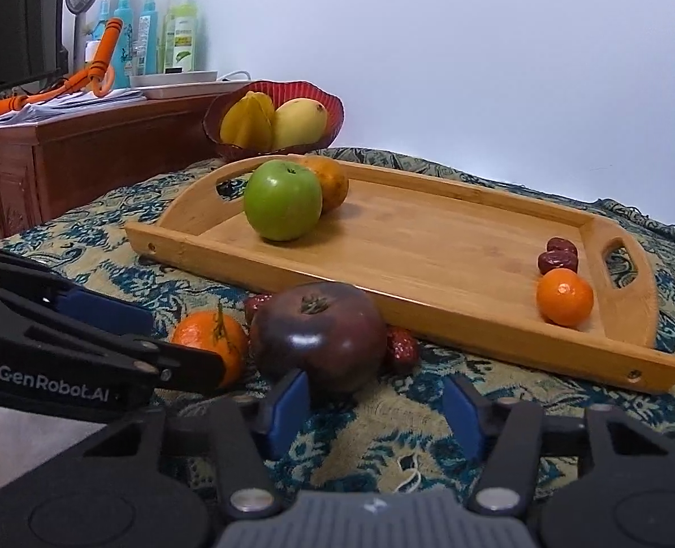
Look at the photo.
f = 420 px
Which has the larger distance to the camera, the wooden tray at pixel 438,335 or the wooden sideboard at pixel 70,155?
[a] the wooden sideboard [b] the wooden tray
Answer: [a] the wooden sideboard
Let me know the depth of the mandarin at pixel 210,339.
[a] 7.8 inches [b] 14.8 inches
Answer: [a] 7.8 inches
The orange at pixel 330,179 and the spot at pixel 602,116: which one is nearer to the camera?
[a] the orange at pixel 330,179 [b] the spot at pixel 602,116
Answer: [a] the orange at pixel 330,179
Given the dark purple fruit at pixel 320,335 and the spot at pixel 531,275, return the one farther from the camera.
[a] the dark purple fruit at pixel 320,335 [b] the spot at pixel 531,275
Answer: [b] the spot at pixel 531,275
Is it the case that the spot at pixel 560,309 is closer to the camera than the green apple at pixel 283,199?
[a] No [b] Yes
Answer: [b] Yes
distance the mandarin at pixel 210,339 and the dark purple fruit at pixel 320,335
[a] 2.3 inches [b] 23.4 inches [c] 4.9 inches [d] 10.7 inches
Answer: [a] 2.3 inches
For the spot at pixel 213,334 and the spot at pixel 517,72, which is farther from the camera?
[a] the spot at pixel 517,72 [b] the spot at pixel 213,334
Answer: [a] the spot at pixel 517,72
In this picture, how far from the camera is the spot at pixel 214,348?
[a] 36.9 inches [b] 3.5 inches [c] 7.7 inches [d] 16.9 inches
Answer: [c] 7.7 inches
